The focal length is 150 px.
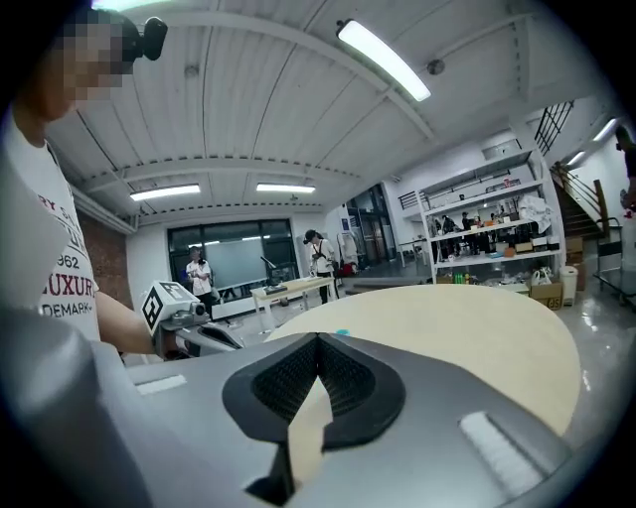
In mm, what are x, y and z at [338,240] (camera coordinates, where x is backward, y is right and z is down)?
(-5281, 714, -609)

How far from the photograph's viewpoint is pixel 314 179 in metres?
3.214

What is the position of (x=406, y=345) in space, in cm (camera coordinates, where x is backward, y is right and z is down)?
(-35.2, 25.0, 24.9)

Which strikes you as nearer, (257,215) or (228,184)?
(228,184)

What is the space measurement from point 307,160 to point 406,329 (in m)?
2.988

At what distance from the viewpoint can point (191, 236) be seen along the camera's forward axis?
3294mm

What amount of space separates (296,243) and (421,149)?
397.5 cm

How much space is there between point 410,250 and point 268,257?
248.00 inches

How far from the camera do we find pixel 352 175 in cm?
334.0

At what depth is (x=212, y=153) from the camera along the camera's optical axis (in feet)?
5.627

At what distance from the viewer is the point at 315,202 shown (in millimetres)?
4654

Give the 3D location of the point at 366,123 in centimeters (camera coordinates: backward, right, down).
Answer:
(-176.3, 72.2, -202.9)

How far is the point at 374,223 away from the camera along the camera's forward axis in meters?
6.123

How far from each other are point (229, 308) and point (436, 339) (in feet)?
14.384

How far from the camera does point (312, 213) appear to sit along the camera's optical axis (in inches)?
194.97

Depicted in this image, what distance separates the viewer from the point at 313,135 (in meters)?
1.928

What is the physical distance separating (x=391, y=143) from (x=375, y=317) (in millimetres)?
3104

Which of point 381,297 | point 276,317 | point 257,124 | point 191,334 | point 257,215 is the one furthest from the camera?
point 257,215

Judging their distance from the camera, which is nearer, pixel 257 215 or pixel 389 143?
pixel 389 143

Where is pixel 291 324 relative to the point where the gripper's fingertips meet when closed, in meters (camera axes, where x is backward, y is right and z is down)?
(-0.554, -0.117, 0.261)

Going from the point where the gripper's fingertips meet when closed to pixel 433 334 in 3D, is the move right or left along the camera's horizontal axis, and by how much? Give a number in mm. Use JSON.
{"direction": "right", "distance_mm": 347}

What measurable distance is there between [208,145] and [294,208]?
122.91 inches

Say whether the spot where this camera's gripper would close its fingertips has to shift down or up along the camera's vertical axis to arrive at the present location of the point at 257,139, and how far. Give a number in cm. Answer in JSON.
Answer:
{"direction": "up", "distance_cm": 177.7}

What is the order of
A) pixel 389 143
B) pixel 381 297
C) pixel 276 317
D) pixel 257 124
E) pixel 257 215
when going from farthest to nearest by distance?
1. pixel 257 215
2. pixel 276 317
3. pixel 389 143
4. pixel 257 124
5. pixel 381 297

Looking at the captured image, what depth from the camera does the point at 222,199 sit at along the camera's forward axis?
3165 millimetres

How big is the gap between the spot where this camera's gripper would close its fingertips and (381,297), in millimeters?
797
